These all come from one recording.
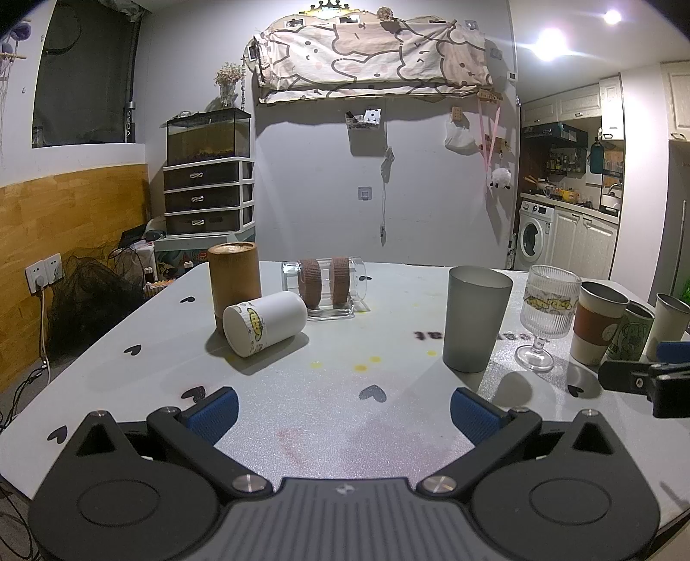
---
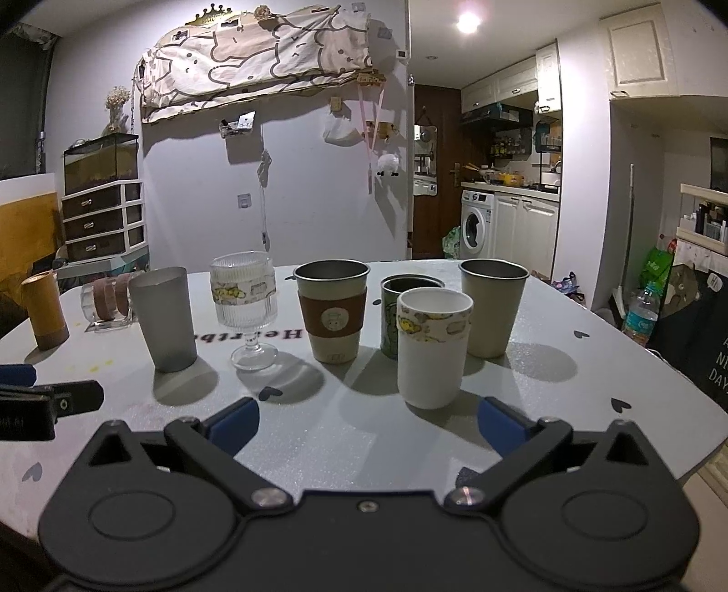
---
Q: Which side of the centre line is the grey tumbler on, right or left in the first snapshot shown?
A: right
